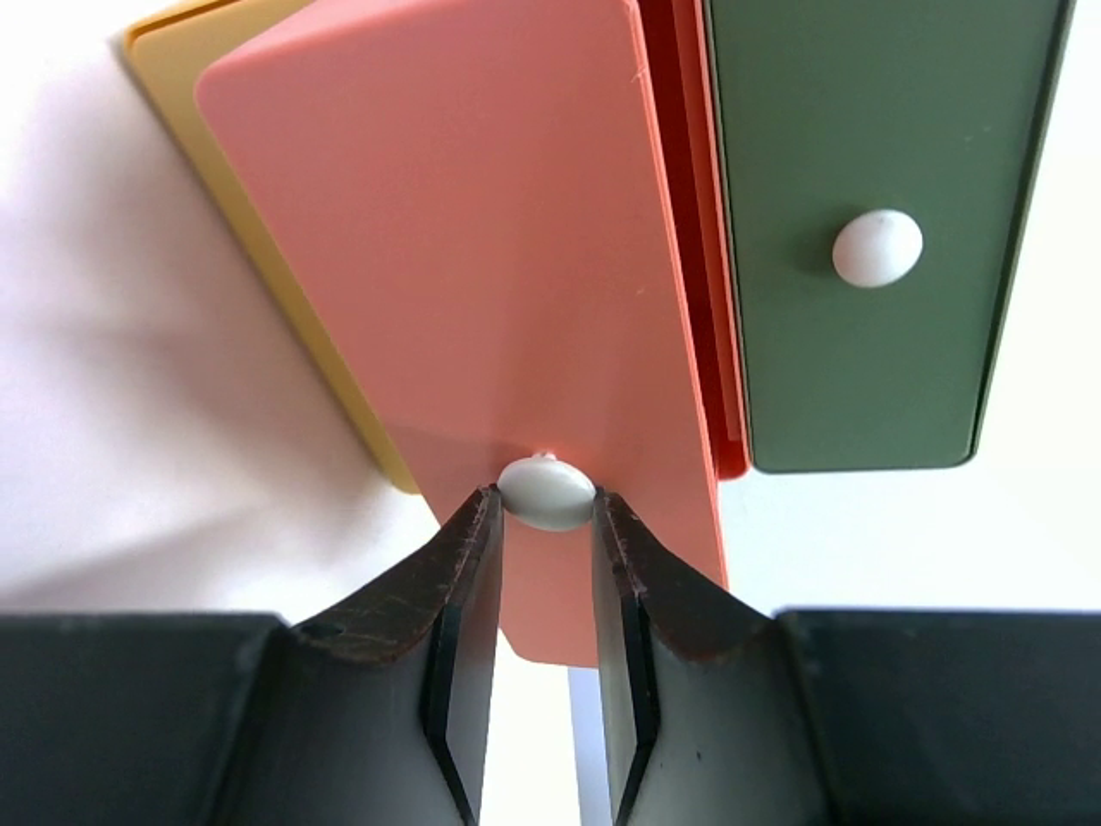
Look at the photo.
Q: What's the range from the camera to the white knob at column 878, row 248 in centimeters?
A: 17.1
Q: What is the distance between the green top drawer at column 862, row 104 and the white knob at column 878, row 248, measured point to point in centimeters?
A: 3.6
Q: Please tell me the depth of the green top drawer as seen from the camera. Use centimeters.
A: 15.4
